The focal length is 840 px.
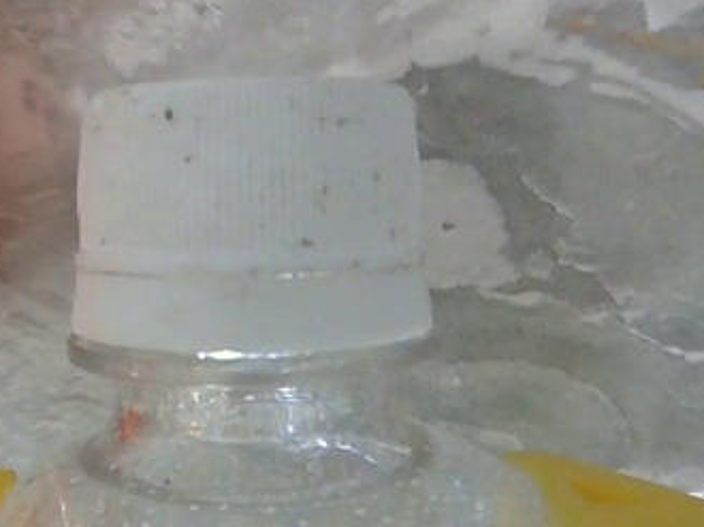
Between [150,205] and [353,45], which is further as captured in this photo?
[353,45]

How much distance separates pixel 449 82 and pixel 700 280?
0.046 metres

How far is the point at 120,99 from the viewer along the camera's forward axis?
0.074 meters

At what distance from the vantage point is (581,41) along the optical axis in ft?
0.404

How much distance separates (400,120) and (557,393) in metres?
0.066

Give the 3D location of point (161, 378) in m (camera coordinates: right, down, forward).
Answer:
(-0.018, 0.011, 0.076)

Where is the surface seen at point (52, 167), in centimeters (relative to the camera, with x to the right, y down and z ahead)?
(-5.1, -1.6, 13.6)

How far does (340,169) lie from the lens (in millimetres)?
76

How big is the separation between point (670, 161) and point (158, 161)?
0.268ft

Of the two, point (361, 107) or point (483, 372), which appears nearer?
point (361, 107)

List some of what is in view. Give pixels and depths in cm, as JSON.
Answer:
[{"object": "white cap", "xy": [250, 208], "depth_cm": 7.3}]

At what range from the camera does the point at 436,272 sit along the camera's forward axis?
0.432ft

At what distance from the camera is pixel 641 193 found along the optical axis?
12.6 cm

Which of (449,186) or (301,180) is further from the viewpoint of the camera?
(449,186)

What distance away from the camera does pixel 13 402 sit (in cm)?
14.4

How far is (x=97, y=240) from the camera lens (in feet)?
0.252

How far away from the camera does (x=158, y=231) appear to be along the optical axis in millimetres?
73
